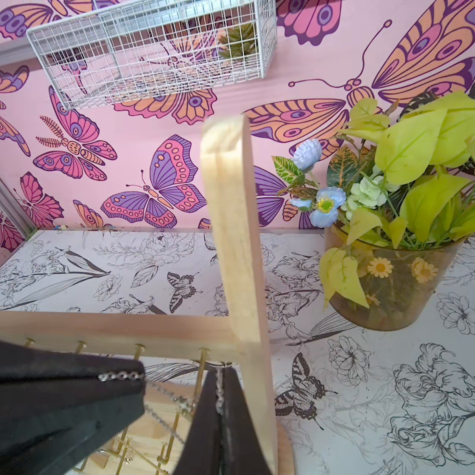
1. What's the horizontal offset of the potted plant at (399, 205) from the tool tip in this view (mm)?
Close to 238 millimetres to the right.
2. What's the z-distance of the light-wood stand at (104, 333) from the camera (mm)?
159 millimetres.
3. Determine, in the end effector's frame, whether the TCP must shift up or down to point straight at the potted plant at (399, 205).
For pointing at the potted plant at (399, 205), the required vertical shift in gripper coordinates is down.
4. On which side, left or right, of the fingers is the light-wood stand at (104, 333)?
Confirmed: left.
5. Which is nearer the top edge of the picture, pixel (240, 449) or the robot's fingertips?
The robot's fingertips are closer to the top edge than pixel (240, 449).
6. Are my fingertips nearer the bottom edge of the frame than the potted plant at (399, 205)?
Yes.
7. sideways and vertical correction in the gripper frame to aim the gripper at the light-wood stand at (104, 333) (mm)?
It's 70 millimetres to the left and 33 millimetres down in the gripper's frame.
